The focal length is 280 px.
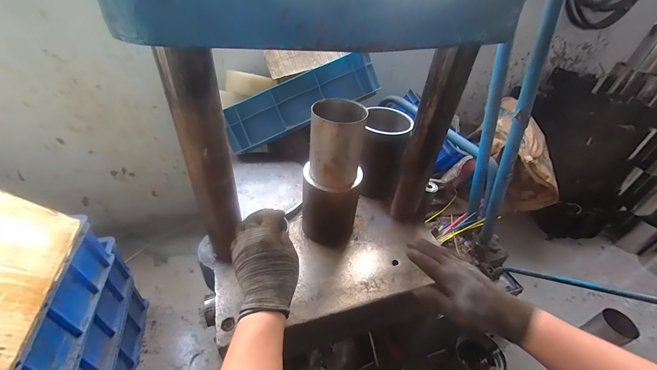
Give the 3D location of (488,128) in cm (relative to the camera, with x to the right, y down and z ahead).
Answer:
(34.8, -12.3, 61.5)

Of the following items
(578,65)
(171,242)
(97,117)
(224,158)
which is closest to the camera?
(224,158)

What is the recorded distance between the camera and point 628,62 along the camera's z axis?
1.200 meters

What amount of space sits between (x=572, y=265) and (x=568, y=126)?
616 millimetres

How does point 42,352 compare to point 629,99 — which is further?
point 629,99

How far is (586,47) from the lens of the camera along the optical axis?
54.29 inches

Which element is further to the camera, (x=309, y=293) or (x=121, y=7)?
(x=309, y=293)

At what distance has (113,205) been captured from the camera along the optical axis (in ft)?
3.420

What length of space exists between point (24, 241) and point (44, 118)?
58.7 centimetres

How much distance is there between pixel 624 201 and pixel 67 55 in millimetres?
2139

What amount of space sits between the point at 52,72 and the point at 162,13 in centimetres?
78.6

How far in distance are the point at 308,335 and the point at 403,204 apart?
1.551ft

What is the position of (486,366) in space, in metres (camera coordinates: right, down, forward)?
(0.378, 0.433, 0.675)

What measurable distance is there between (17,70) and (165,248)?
66.9cm

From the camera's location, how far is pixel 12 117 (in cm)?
79.0

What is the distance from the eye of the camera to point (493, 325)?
38.0cm

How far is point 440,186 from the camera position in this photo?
819mm

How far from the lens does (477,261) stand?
2.280 feet

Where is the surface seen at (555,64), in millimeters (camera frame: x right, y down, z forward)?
(1069, -566, 1335)

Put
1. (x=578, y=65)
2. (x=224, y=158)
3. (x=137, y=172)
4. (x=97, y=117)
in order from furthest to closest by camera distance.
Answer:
(x=578, y=65) > (x=137, y=172) > (x=97, y=117) > (x=224, y=158)

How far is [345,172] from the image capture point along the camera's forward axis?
49.6 centimetres

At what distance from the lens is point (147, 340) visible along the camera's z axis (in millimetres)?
821

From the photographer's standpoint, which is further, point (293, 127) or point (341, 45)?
point (293, 127)
